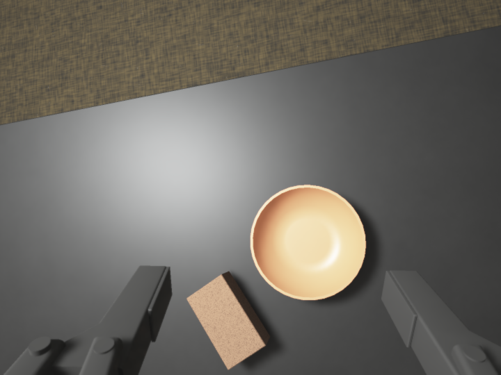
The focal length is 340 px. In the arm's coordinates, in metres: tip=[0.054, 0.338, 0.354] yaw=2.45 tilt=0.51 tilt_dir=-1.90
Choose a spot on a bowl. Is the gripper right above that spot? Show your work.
Bowl: at (307, 242)
Where the gripper would land: (309, 244)
Gap right in the image ≈ -0.003 m
Gap up in the image ≈ 0.003 m
Image right, in the arm's axes = (cos(yaw), sin(yaw)) = (cos(2.45), sin(2.45)) = (-0.770, 0.638)
Image up, in the arm's axes = (-sin(yaw), cos(yaw)) = (-0.638, -0.770)
Move = gap right × image right + gap up × image up = -0.003 × (-0.770, 0.638) + 0.003 × (-0.638, -0.770) = (0.000, -0.004) m
New position = tip + move = (0.054, 0.338) + (0.000, -0.004) = (0.054, 0.334) m
Distance to move = √(0.000² + (-0.004)²) = 0.004 m
Lined up (within 0.02 m)? 0.004 < 0.02, so yes
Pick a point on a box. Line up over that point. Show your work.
Box: at (229, 319)
Where the gripper would land: (309, 244)
Gap right in the image ≈ -0.095 m
Gap up in the image ≈ -0.090 m
Image right, in the arm's axes = (cos(yaw), sin(yaw)) = (cos(2.45), sin(2.45)) = (-0.770, 0.638)
Image up, in the arm's axes = (-sin(yaw), cos(yaw)) = (-0.638, -0.770)
Move = gap right × image right + gap up × image up = -0.095 × (-0.770, 0.638) + (-0.090) × (-0.638, -0.770) = (0.131, 0.009) m
New position = tip + move = (0.054, 0.338) + (0.131, 0.009) = (0.185, 0.347) m
Distance to move = √(0.131² + 0.009²) = 0.131 m
Lined up before the move (within 0.02 m)? 0.131 ≥ 0.02, so no
